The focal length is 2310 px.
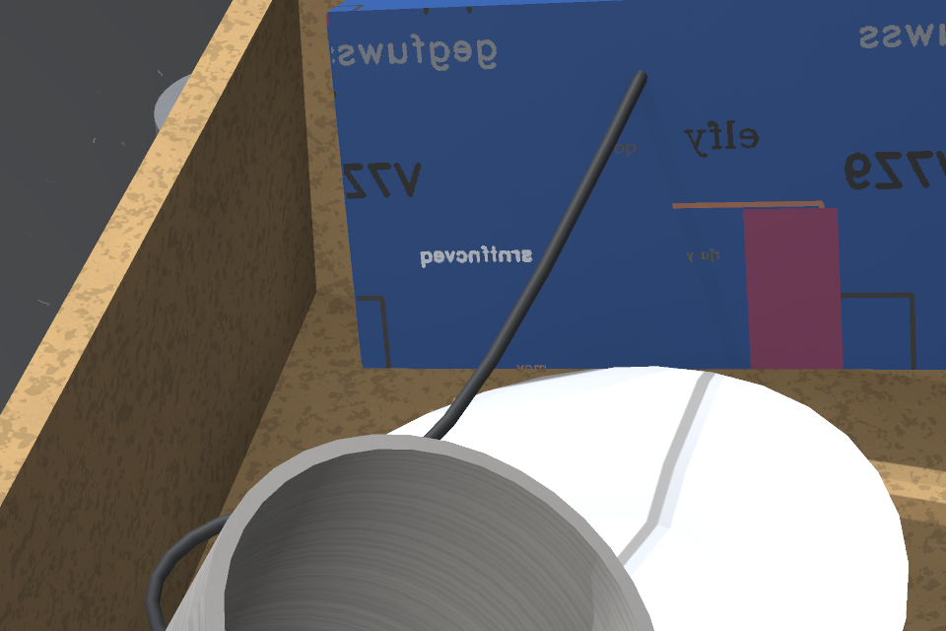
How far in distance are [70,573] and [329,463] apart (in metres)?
0.143

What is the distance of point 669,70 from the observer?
0.527m

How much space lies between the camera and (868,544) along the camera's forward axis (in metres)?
0.480

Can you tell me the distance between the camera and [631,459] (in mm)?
535

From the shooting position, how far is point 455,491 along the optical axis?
0.401 metres

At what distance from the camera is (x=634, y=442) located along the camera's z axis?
538 millimetres

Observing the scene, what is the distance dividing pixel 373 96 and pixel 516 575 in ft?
0.562

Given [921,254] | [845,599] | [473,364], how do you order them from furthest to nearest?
[473,364], [921,254], [845,599]

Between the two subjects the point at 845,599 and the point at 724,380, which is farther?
the point at 724,380

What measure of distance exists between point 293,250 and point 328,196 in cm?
2.1

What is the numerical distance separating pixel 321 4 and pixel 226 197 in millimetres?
71

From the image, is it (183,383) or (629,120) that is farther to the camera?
(183,383)

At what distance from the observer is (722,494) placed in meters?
0.517

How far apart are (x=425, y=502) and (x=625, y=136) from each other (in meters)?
0.156

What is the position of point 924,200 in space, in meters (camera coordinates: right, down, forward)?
(0.102, -0.026, 0.522)

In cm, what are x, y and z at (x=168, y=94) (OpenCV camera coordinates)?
(-9.8, -7.1, 74.6)

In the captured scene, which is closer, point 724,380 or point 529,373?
point 724,380

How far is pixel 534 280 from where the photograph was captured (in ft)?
1.657

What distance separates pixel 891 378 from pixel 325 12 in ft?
0.632

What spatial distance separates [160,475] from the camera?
0.565 meters

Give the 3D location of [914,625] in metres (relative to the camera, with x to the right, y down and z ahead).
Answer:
(0.113, 0.079, 0.592)

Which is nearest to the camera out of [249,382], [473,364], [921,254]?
[921,254]

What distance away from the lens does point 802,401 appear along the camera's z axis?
0.657 metres
